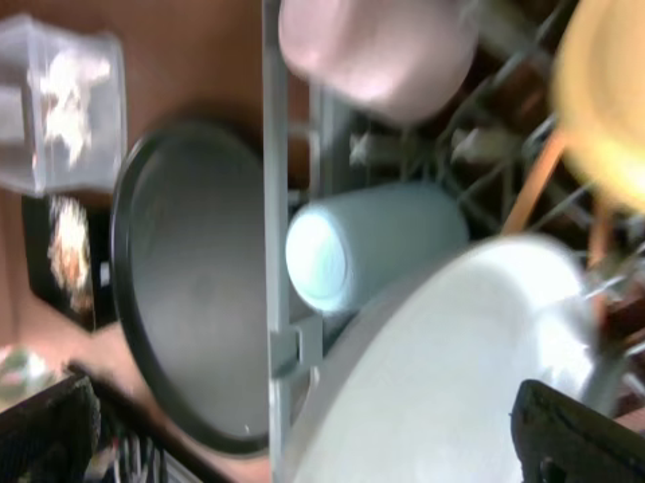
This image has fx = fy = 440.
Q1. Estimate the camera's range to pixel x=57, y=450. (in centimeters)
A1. 7.9 centimeters

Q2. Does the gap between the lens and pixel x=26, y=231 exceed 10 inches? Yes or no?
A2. yes

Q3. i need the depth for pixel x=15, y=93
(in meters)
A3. 0.680 meters

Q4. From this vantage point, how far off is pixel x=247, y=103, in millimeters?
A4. 395 millimeters

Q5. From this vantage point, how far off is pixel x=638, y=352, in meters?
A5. 0.220 meters

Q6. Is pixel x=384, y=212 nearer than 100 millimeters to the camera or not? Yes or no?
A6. no

